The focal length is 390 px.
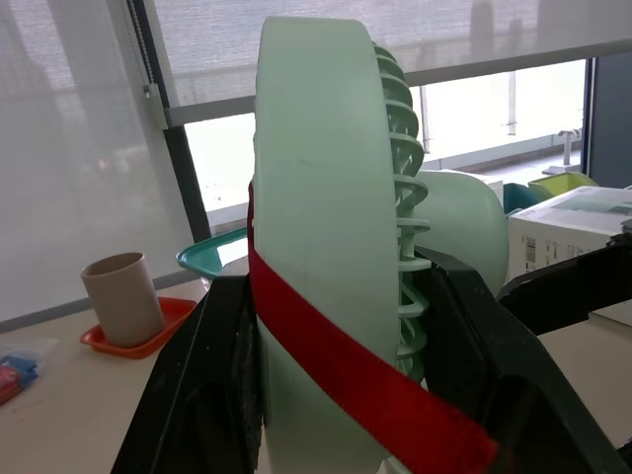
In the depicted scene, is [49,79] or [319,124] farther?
[49,79]

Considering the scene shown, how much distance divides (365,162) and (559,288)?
130mm

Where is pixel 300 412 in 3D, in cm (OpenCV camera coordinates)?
(-0.3, 3.1, 6.8)

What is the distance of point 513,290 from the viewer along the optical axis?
0.523ft

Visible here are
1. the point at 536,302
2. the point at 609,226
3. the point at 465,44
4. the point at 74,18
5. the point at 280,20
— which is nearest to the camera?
the point at 280,20

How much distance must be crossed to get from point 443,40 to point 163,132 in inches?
23.30

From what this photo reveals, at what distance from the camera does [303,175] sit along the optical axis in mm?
68

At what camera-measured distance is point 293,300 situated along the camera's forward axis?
63 mm

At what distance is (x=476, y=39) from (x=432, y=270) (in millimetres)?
922

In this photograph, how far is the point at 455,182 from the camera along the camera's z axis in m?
0.117

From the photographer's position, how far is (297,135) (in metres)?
0.071

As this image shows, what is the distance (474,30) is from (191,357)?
37.53 inches

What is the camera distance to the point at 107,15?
576mm

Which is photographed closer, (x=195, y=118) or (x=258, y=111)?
(x=258, y=111)

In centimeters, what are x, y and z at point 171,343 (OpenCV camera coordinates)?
(-2.4, 1.7, 6.2)

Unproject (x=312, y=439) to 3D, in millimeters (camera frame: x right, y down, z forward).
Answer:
(-1, 37, 69)

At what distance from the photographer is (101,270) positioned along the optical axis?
46.0cm

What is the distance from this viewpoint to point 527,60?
2.889 ft

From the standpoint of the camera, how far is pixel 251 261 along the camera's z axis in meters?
0.069

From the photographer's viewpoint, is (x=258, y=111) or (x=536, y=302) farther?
(x=536, y=302)

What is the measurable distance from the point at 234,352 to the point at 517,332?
45 millimetres

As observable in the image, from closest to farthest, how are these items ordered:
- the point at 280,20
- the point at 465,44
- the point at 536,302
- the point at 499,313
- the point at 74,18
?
the point at 499,313 < the point at 280,20 < the point at 536,302 < the point at 74,18 < the point at 465,44
